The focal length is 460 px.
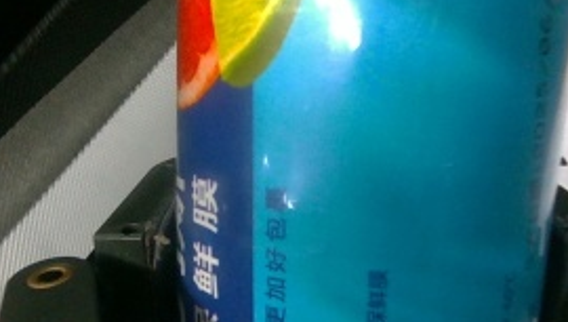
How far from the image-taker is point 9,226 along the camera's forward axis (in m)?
0.395

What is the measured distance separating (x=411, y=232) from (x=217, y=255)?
0.024 m

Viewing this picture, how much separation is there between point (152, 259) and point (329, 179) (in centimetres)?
3.3

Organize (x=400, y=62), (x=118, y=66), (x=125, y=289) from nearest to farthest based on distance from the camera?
(x=400, y=62) < (x=125, y=289) < (x=118, y=66)

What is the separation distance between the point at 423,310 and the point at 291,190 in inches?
0.84

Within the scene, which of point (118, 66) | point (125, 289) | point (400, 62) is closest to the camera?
point (400, 62)

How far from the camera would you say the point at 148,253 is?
0.226ft

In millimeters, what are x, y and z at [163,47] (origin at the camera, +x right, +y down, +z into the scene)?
(-114, -107, 436)

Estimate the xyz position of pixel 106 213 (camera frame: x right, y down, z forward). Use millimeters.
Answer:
(-145, 43, 376)

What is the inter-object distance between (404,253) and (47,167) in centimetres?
42.2

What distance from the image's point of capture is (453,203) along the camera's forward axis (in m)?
0.051

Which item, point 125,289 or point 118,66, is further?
point 118,66

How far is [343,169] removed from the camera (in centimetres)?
5.1

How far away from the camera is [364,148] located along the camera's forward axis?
5.0cm

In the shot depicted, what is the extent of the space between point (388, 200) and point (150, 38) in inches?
16.91

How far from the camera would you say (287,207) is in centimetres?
5.3

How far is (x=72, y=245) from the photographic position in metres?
0.371

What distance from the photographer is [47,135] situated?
0.418 metres

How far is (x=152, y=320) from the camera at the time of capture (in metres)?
0.071

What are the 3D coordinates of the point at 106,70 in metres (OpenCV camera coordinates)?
(-0.165, -0.084, 0.429)

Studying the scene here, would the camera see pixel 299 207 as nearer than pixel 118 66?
Yes

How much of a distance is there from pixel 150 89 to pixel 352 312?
399 millimetres

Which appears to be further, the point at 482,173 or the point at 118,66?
the point at 118,66
